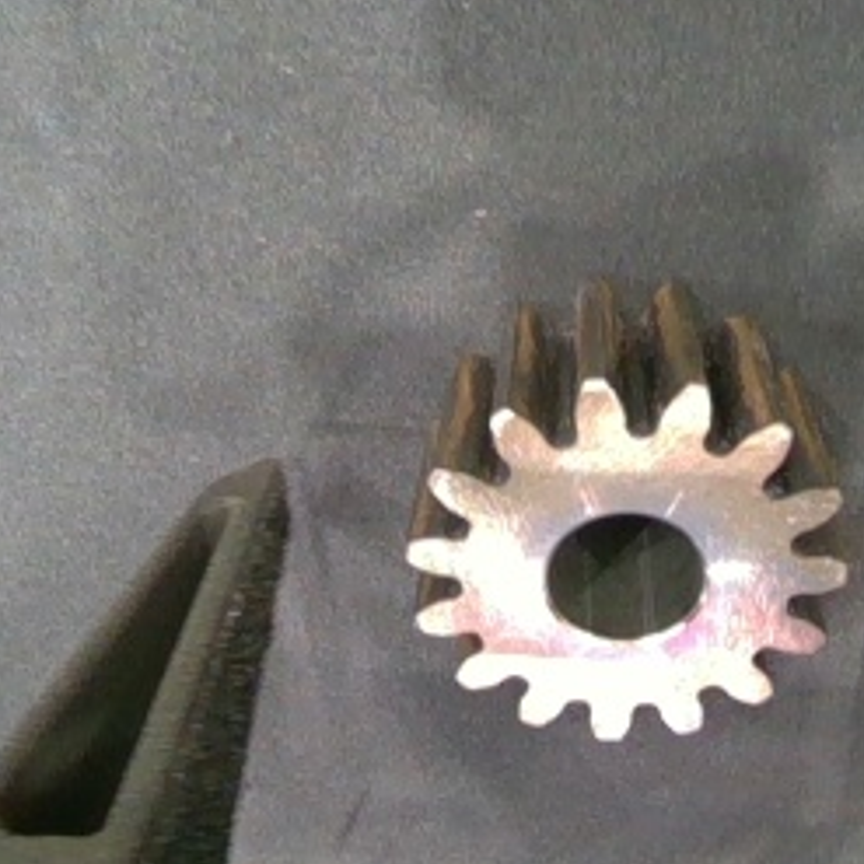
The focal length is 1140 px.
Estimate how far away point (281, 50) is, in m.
0.106
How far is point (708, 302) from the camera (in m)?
0.118
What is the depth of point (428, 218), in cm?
11.4
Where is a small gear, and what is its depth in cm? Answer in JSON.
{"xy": [666, 459], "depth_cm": 9.7}
